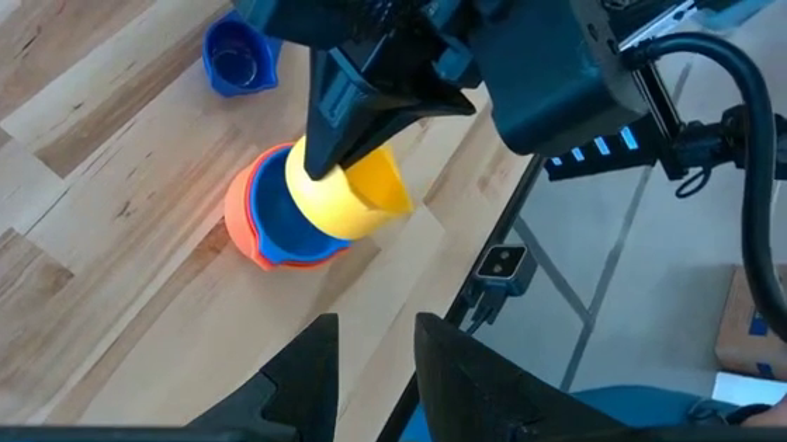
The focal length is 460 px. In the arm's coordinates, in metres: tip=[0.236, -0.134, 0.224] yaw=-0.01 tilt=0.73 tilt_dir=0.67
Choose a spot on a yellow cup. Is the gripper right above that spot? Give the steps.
Yellow cup: at (347, 202)
Where the gripper would land: (155, 310)
Gap right in the image ≈ 0.064 m
Gap up in the image ≈ 0.059 m
Image right, in the arm's axes = (cos(yaw), sin(yaw)) = (cos(-0.01), sin(-0.01)) = (1.000, -0.010)
Image up, in the arm's axes = (-sin(yaw), cos(yaw)) = (0.010, 1.000)
Move = gap right × image right + gap up × image up = 0.064 × (1.000, -0.010) + 0.059 × (0.010, 1.000) = (0.065, 0.058) m
New position = tip + move = (0.236, -0.134) + (0.065, 0.058) = (0.301, -0.076) m
Distance to move = √(0.065² + 0.058²) = 0.087 m
Lined up (within 0.02 m)? 0.087 ≥ 0.02, so no
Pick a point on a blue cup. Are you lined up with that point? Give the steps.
Blue cup: at (242, 54)
Where the gripper would land: (155, 310)
Gap right in the image ≈ 0.052 m
Gap up in the image ≈ 0.191 m
Image right, in the arm's axes = (cos(yaw), sin(yaw)) = (cos(-0.01), sin(-0.01)) = (1.000, -0.010)
Image up, in the arm's axes = (-sin(yaw), cos(yaw)) = (0.010, 1.000)
Move = gap right × image right + gap up × image up = 0.052 × (1.000, -0.010) + 0.191 × (0.010, 1.000) = (0.054, 0.190) m
New position = tip + move = (0.236, -0.134) + (0.054, 0.190) = (0.290, 0.056) m
Distance to move = √(0.054² + 0.190²) = 0.198 m
Lined up (within 0.02 m)? 0.198 ≥ 0.02, so no
